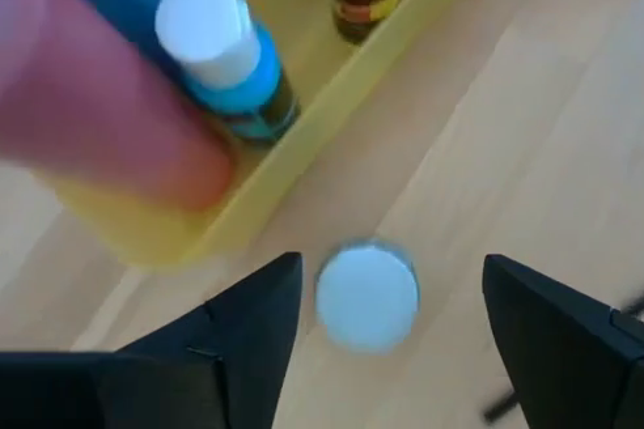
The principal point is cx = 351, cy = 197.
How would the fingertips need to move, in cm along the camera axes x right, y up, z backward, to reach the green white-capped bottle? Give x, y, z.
(-0.6, -0.7, 0.1)
